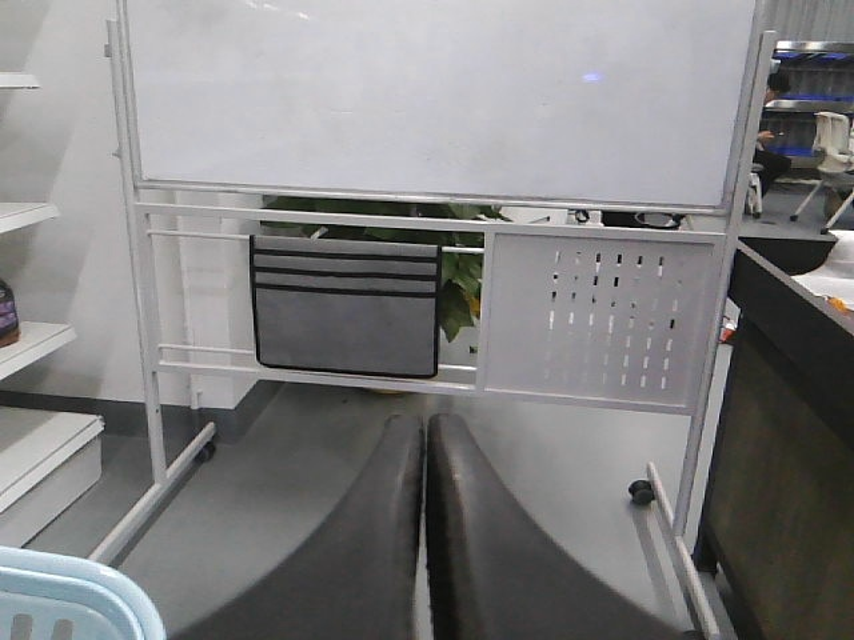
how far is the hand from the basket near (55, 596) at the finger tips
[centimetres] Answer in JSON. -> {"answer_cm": 23.7}
